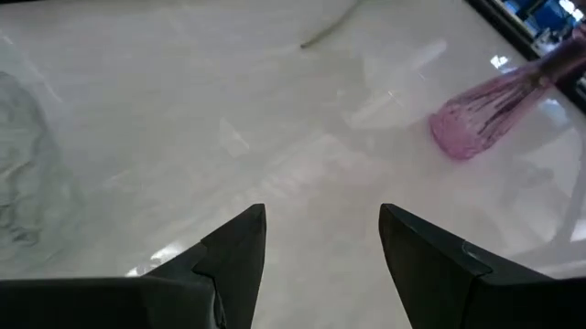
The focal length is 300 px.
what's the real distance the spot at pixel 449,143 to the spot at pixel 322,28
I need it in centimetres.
around 19.4 centimetres

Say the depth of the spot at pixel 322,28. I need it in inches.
around 13.5 inches

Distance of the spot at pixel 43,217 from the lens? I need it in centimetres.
around 15.7 centimetres

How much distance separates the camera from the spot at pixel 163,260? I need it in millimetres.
around 171 millimetres

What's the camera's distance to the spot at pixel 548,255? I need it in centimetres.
around 31.6 centimetres

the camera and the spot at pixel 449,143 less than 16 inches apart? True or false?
true

